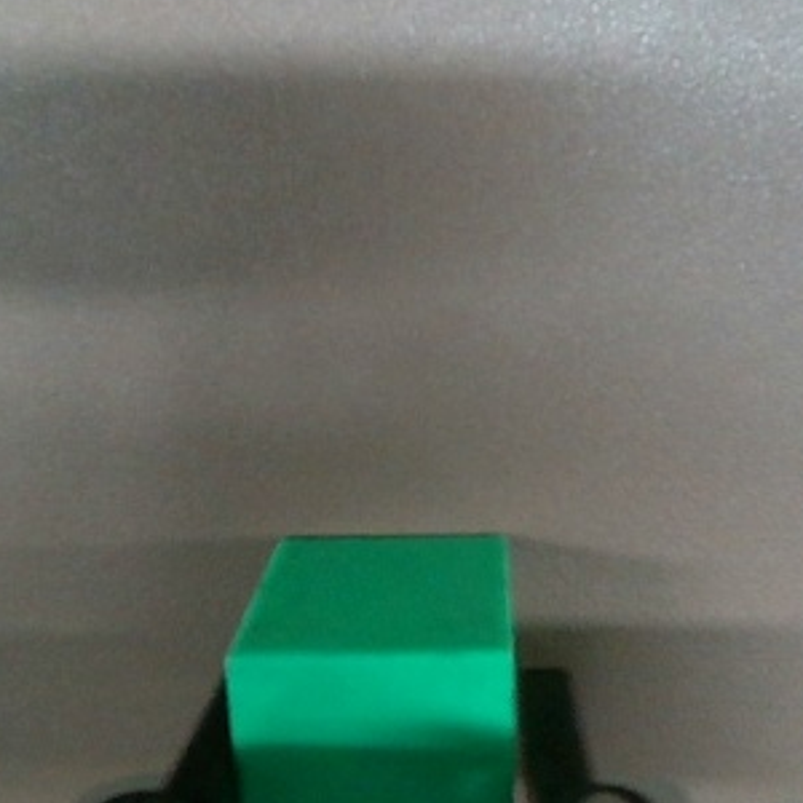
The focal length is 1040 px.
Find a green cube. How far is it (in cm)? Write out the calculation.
Location: (370, 665)
Opposite edges: (231, 714), (515, 714)
Span in pixels = 515 - 231 = 284 px
Actual span: about 3.4 cm
Depth = focal length * actual span / span in pixels = 1040 * 3.4 / 284 = 12.5 cm
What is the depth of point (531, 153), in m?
0.138
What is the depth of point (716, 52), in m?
0.134
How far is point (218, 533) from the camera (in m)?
0.153
